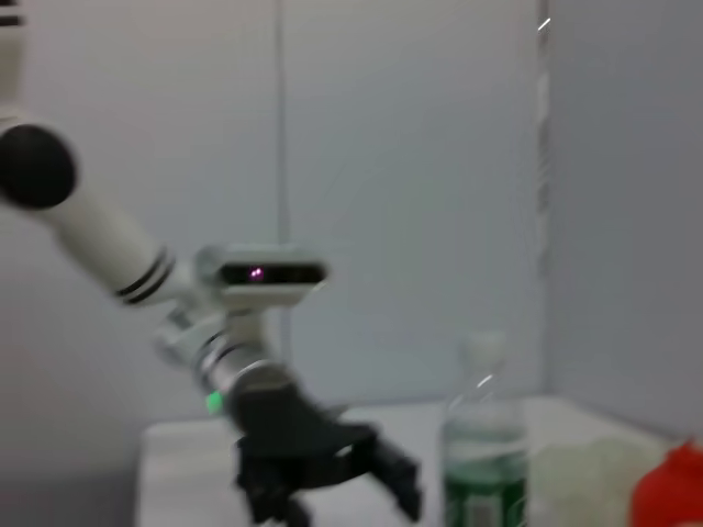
Depth comparison between the surface at 545,253 and the surface at 468,475: which is farther? the surface at 545,253
What distance is the surface at 36,262 from the camera at (centimeters)? Don't use digits. eighty-two centimetres
What is the range offset of the surface at 387,167 behind the surface at 509,491 (centimeters)? Don't use digits. fifty-one centimetres
For this image, determine the depth of the surface at 504,243. Answer in centimeters. Don't use digits. one hundred one centimetres
distance the surface at 545,253 and the surface at 36,262
Answer in centimeters. Don't use digits. seventy-one centimetres
Find the depth of the surface at 46,478. Answer in centimeters. Don't use digits. eighty-three centimetres
